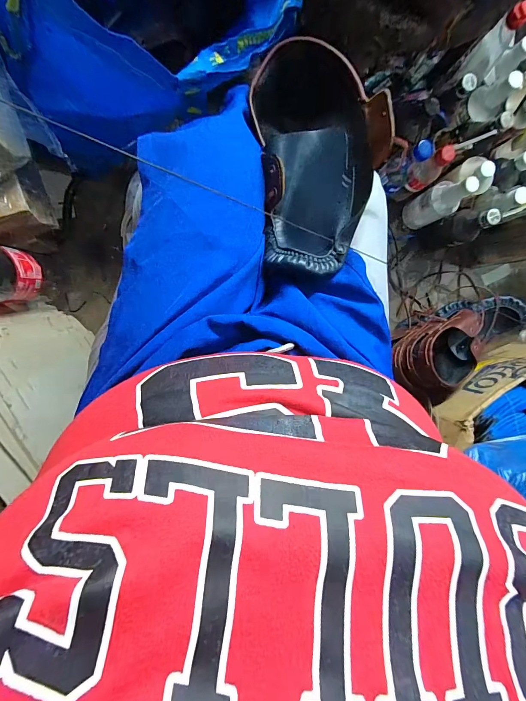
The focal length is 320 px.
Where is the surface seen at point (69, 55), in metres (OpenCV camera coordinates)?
(-0.237, -0.361, 0.391)

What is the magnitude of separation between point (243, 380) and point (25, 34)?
1.647 ft

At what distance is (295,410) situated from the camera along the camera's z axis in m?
0.20

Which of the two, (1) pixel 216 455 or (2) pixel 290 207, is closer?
(1) pixel 216 455

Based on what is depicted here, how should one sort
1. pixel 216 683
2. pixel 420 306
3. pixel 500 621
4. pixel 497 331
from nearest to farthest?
pixel 216 683, pixel 500 621, pixel 497 331, pixel 420 306

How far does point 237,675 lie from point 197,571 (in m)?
0.04

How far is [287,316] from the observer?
0.31m

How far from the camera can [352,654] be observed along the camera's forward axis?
0.12m

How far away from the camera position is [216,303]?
0.30m

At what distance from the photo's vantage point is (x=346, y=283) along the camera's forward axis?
0.31 meters

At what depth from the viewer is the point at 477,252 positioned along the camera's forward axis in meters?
0.79

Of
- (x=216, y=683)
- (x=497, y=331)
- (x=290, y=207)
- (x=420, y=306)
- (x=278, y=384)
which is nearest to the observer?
(x=216, y=683)

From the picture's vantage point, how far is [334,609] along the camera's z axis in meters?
0.12

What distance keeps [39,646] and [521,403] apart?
77.2 cm

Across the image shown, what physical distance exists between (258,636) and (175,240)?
284mm

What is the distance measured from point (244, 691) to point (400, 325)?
783mm

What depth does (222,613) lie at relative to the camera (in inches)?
4.44

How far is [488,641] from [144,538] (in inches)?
5.44

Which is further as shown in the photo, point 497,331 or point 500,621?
point 497,331

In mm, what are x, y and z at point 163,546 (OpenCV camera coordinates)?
(-36, 71, 115)

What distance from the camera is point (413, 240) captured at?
0.80 m

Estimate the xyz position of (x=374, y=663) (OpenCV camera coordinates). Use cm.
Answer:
(4.1, 11.5, 11.7)

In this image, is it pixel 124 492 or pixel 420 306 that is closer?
pixel 124 492
